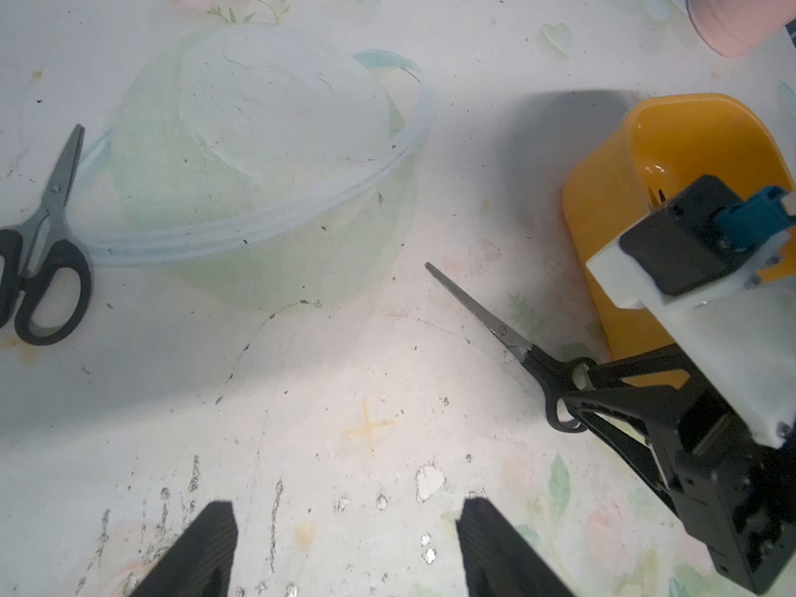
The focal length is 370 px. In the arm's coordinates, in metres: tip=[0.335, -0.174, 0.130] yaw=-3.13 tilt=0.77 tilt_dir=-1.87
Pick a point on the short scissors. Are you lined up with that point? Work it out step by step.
Short scissors: pixel (21, 262)
Spot straight below the gripper: (287, 444)
Gap right in the picture ≈ -0.140 m
Gap up in the picture ≈ 0.087 m
Picture right, in the arm's axes = (cos(yaw), sin(yaw)) = (cos(-3.13), sin(-3.13)) = (-1.000, -0.012)
Picture up, in the arm's axes = (-sin(yaw), cos(yaw)) = (0.012, -1.000)
Move = gap right × picture right + gap up × picture up = -0.140 × (-1.000, -0.012) + 0.087 × (0.012, -1.000) = (0.141, -0.085) m
Goal = tip + move = (0.335, -0.174) + (0.141, -0.085) = (0.476, -0.259) m
Distance to move = √(0.141² + (-0.085)²) = 0.165 m
Lined up (within 0.02 m)? 0.165 ≥ 0.02, so no
